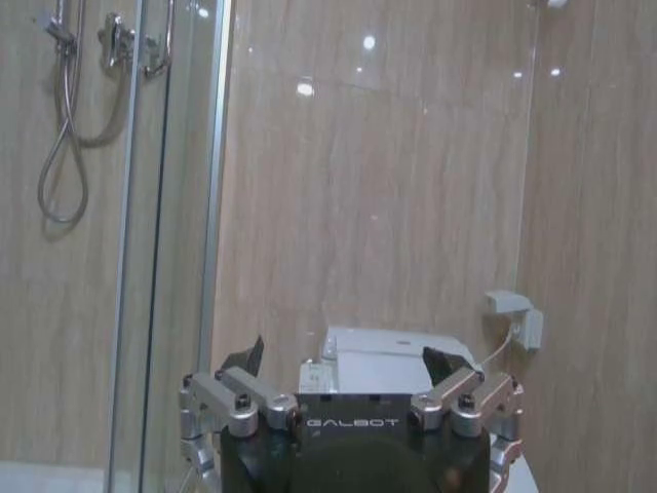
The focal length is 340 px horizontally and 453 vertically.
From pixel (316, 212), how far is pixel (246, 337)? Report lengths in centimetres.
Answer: Just about 39 centimetres.
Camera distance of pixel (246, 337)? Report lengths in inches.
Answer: The camera is 43 inches from pixel (246, 337).
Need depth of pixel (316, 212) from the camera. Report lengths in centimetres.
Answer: I'd estimate 113 centimetres.
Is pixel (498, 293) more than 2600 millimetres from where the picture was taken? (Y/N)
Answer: N
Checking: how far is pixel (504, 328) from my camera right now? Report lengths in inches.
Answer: About 47 inches from the camera.
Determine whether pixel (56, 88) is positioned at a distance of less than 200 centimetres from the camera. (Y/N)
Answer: Y
